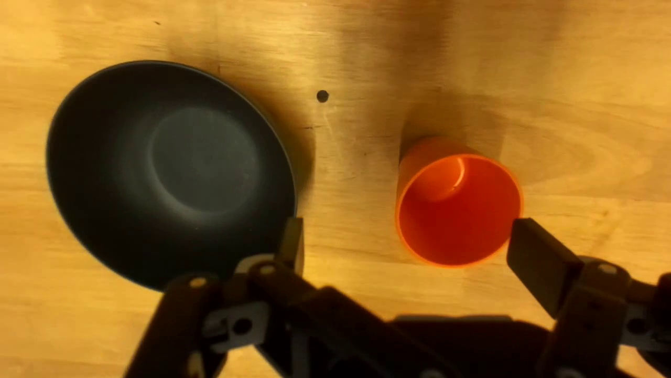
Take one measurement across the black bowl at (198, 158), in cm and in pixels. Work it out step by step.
Actual size ≈ 16.6 cm
Edges: (66, 222), (267, 121)
Apparent size = √((267 − 66)² + (222 − 121)²) = 225 px
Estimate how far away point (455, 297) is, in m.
0.37
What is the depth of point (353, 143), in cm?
31.5
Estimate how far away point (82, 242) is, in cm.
29.0
